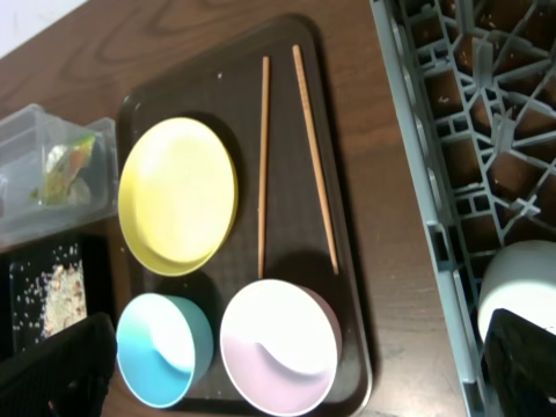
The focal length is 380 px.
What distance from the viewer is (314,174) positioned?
1.239 ft

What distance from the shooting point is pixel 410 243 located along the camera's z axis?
0.330 metres

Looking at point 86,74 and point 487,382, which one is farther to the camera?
point 86,74

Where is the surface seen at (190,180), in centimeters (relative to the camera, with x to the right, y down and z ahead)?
(-10.5, -3.4, 45.8)

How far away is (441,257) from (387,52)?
140mm

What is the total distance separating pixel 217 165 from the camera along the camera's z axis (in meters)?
0.438

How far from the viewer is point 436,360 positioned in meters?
0.314

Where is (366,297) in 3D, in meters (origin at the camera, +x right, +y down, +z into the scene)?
(0.083, 0.083, 0.348)

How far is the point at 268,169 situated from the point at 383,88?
0.143 metres

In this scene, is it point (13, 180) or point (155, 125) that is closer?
point (155, 125)

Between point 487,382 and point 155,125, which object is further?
point 155,125

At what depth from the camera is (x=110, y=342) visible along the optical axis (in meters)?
0.097

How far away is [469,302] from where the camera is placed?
280 millimetres

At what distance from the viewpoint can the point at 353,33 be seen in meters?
0.368

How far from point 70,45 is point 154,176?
305 millimetres

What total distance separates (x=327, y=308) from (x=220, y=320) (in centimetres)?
14.3

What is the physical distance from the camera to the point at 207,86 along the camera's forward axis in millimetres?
454

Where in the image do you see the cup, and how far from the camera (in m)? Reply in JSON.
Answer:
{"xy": [539, 289], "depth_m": 0.193}
